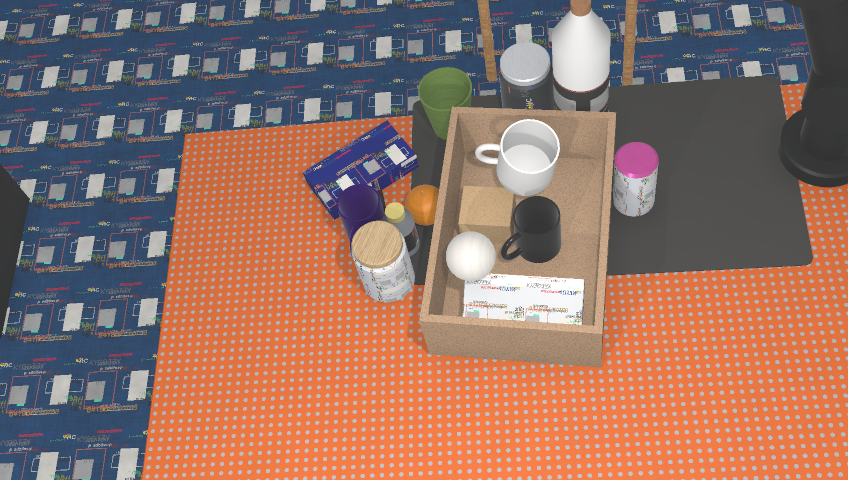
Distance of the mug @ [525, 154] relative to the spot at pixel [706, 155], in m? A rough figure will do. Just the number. 0.3
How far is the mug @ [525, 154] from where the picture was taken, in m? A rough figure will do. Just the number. 1.7
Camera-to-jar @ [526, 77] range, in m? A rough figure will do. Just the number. 1.7
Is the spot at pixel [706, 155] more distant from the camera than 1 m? yes
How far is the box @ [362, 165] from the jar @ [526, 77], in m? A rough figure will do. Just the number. 0.3
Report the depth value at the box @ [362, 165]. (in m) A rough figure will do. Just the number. 1.8
